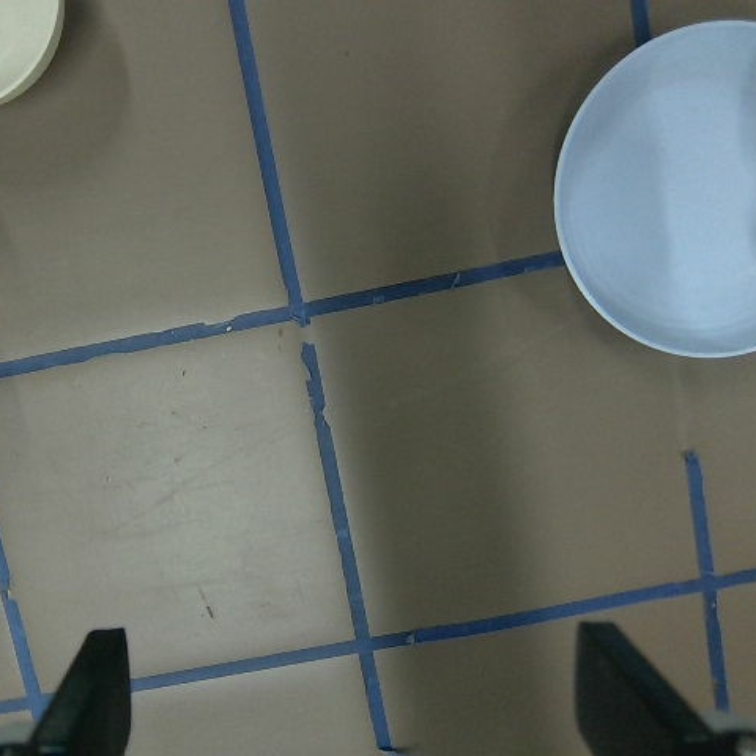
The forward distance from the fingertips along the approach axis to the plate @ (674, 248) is 12.8 inches.
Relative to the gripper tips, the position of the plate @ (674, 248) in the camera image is higher.
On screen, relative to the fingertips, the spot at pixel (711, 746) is lower.
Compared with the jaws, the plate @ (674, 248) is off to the right.
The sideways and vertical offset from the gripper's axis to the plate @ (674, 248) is 9.2 inches to the right and 4.2 inches up.
